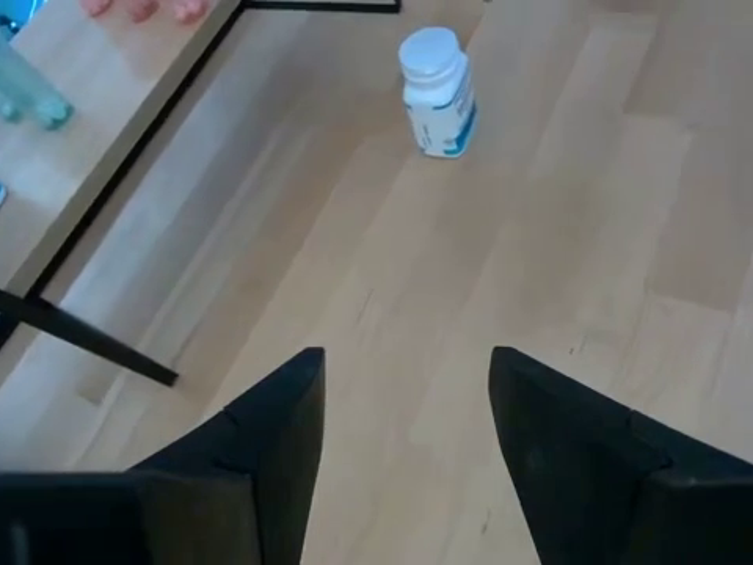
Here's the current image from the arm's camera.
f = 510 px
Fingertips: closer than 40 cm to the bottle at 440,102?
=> yes
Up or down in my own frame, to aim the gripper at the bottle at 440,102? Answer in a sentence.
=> To aim directly at the bottle at 440,102, the end effector must shift, in its own frame, up.
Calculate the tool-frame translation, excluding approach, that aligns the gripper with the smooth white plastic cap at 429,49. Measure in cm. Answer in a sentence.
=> It's 3.4 cm right and 8.8 cm up in the gripper's frame.
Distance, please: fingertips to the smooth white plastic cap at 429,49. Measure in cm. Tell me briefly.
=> Close to 28.2 cm.
